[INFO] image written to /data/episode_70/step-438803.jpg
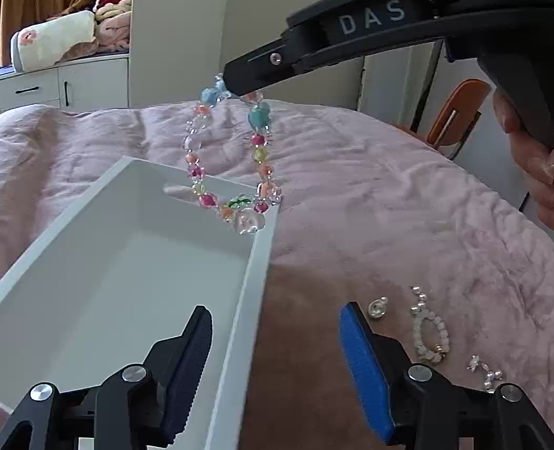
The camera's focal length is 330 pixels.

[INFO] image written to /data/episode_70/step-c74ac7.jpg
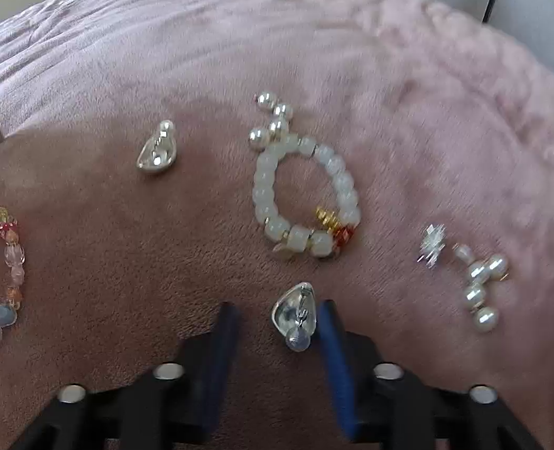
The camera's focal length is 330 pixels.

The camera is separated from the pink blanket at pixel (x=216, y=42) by 23.8 cm.
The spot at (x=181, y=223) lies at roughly 13.8 cm from the camera.
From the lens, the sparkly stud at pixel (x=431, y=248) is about 14.3 cm away.
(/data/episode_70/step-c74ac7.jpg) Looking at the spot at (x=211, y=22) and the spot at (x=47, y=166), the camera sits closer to the spot at (x=47, y=166).
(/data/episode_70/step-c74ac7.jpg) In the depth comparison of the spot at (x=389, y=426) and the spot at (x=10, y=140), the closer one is the spot at (x=389, y=426).
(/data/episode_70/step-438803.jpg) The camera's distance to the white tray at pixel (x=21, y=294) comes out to 17.3 cm.
